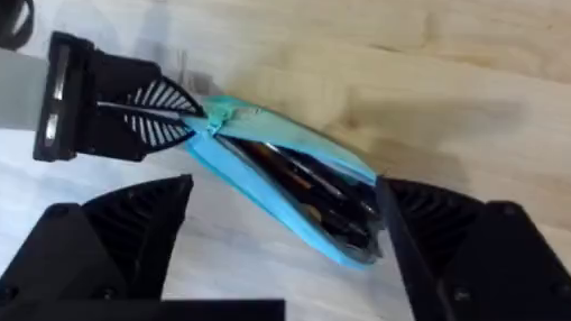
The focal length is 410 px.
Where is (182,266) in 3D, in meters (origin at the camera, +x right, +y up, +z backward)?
(-0.118, -0.121, -0.470)

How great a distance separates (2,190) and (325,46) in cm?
43.1

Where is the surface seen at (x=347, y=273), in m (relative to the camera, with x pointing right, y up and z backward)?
(0.065, -0.119, -0.440)

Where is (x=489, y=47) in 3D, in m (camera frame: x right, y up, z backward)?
(0.202, 0.112, -0.406)

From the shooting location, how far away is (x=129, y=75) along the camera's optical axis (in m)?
0.33

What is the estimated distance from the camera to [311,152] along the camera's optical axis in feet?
1.14

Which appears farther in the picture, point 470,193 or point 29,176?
point 29,176

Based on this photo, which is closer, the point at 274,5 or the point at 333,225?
the point at 333,225

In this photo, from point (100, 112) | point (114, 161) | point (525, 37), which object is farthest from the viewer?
point (114, 161)

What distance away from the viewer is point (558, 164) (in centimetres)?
40.1

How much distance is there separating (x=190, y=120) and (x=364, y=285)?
248 mm

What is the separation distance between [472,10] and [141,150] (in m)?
0.34

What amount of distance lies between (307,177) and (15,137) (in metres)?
0.37

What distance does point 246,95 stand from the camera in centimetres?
44.9

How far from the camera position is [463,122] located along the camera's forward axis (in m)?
0.41

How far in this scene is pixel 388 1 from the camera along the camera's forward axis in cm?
42.0

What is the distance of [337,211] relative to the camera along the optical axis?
15.79 inches

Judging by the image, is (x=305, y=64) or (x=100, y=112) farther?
(x=305, y=64)

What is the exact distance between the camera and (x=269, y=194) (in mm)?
371

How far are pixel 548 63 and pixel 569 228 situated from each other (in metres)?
0.16

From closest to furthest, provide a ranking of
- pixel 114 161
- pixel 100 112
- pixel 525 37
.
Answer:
pixel 100 112 → pixel 525 37 → pixel 114 161

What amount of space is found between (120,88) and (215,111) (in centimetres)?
8.1

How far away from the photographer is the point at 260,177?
0.36 metres
